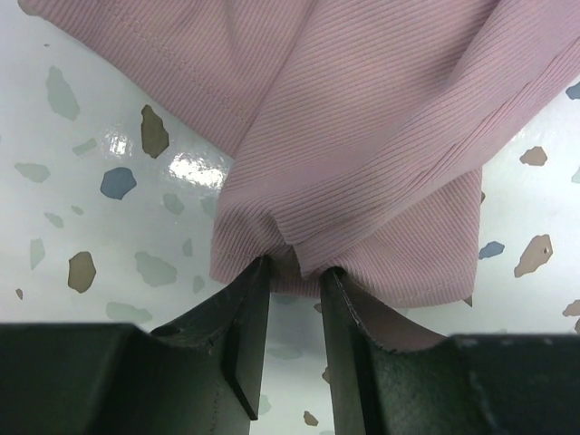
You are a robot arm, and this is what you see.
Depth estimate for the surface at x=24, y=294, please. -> 0.159 meters
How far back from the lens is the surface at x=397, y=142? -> 0.107 meters
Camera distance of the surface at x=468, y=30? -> 0.111 meters
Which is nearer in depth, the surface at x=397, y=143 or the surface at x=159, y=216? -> the surface at x=397, y=143
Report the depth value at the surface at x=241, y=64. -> 0.130 meters
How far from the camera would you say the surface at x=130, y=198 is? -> 0.145 meters
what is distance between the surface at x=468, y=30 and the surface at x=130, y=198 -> 0.137 meters
